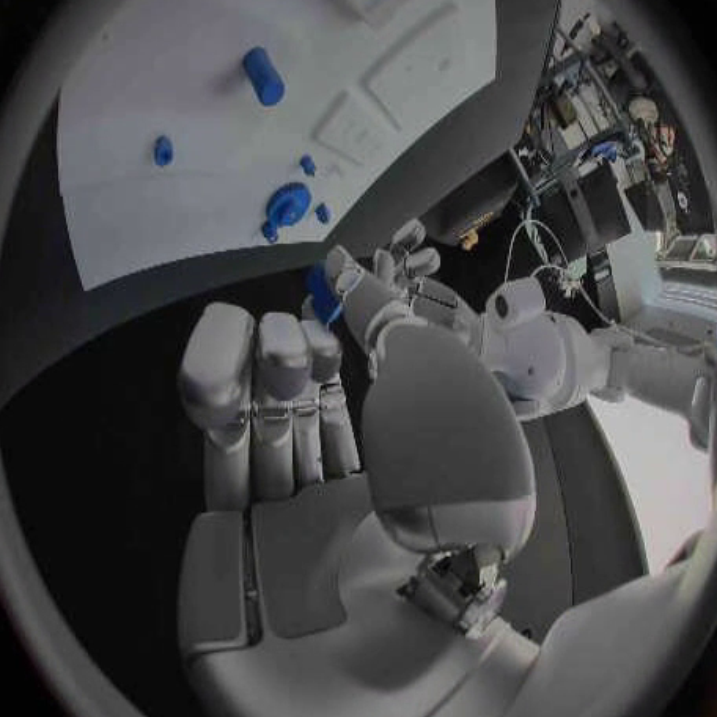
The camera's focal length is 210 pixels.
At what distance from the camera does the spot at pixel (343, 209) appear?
Approximately 13 in
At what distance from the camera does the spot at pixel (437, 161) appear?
Approximately 13 in
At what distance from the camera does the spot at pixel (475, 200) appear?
Approximately 37 in
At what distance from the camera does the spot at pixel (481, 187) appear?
Approximately 35 in
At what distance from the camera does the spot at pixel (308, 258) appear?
Approximately 17 in
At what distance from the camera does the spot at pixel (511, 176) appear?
Approximately 30 in
